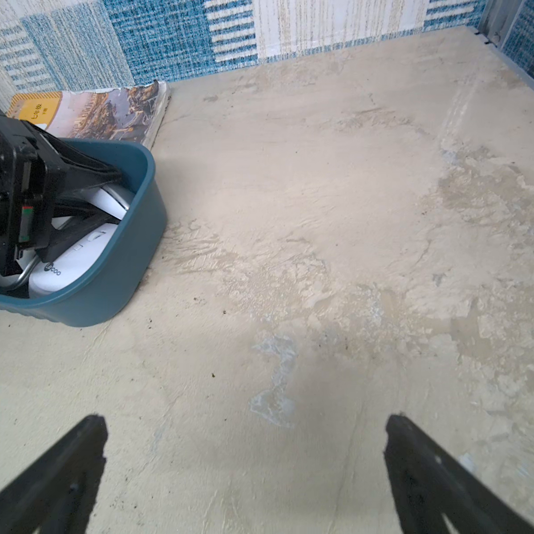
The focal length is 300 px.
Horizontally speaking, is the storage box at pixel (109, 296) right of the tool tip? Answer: nope
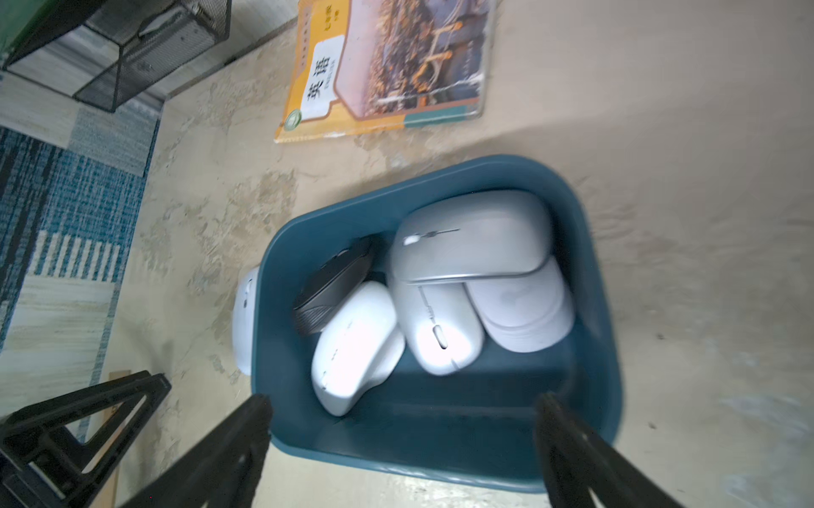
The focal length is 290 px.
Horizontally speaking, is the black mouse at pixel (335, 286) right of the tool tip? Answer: nope
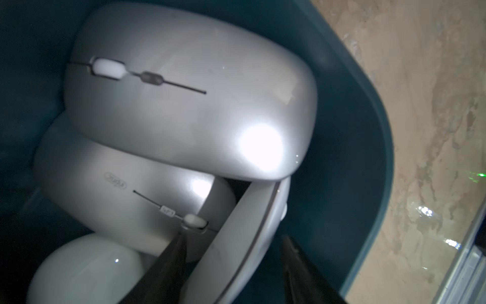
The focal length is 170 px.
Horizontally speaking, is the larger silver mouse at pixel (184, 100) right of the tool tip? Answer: nope
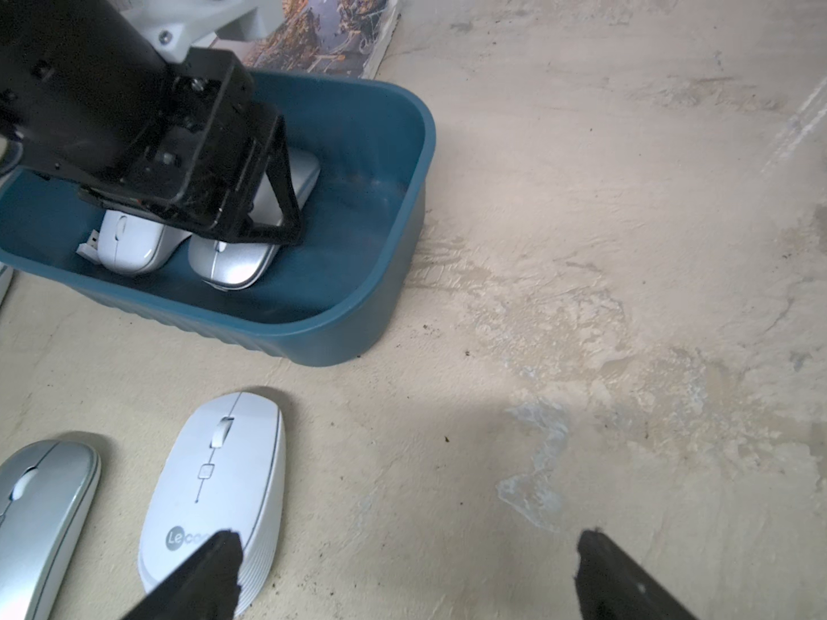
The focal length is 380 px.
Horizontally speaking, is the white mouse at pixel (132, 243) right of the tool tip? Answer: nope
